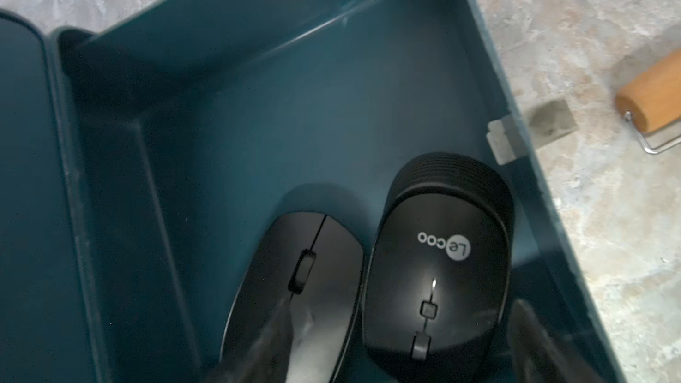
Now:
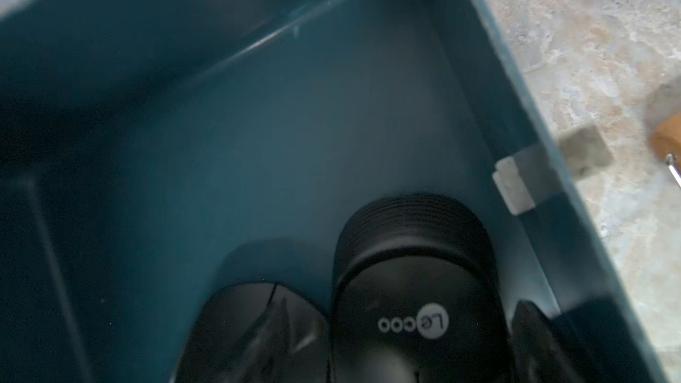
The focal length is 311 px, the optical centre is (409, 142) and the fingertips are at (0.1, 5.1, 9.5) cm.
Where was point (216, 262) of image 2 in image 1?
[276, 197]
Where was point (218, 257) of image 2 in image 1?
[278, 193]
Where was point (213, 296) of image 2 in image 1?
[275, 220]
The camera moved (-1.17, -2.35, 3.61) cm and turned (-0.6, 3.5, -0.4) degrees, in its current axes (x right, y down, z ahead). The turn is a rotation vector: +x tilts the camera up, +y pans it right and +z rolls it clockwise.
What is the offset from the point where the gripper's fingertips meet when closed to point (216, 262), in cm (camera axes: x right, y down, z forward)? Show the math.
In image 1: (276, 197)
Lens distortion: small
Without the rotation = (276, 197) rotated by (0.6, -3.5, 0.4) degrees = (253, 194)
Parallax in y = 194 − 262 = -68 px
Pixels from centre = 194 − 142 = 52 px
Depth = (focal length × move down − pixels from centre × move ahead) ÷ parallax = (311 × (-2.35) − 52 × 3.61) ÷ (-68) = (-730.85 − 187.72) ÷ (-68) = -918.57 ÷ (-68) = 13.5 cm
Right of the camera ≈ -8.4 cm
Down from the camera ≈ 4.9 cm
From the fingertips = (right, down, depth) − fingertips = (-8.4, 4.9, 13.5) − (0.1, 5.1, 9.5) = (-8.5, -0.2, 4.0) cm
If I closed now, would that point be between the fingertips? no
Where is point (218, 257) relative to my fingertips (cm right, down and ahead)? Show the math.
In image 1: (278, 193)
Lens distortion: small
Without the rotation = (278, 193) rotated by (0.6, -3.5, 0.4) degrees = (255, 190)
Parallax in y = 190 − 257 = -67 px
Pixels from centre = 190 − 142 = 48 px
Depth = (focal length × move down − pixels from centre × move ahead) ÷ parallax = (311 × (-2.35) − 48 × 3.61) ÷ (-67) = (-730.85 − 173.28) ÷ (-67) = -904.13 ÷ (-67) = 13.5 cm
Right of the camera ≈ -8.3 cm
Down from the camera ≈ 4.6 cm
From the fingertips = (right, down, depth) − fingertips = (-8.3, 4.6, 13.5) − (0.1, 5.1, 9.5) = (-8.4, -0.5, 4.0) cm
If I closed now, would that point be between the fingertips? no
